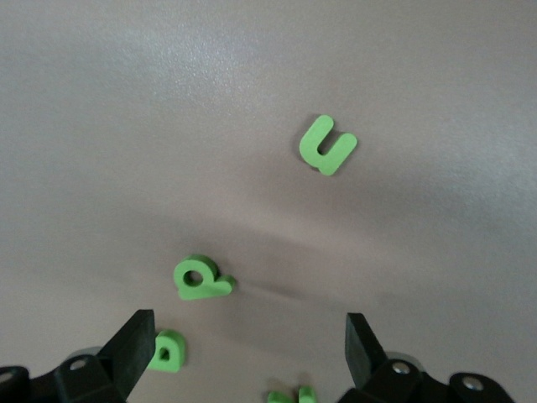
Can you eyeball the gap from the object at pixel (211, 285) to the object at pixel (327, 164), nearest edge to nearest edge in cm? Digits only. 7.7
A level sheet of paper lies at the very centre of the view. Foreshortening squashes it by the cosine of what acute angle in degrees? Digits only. 14
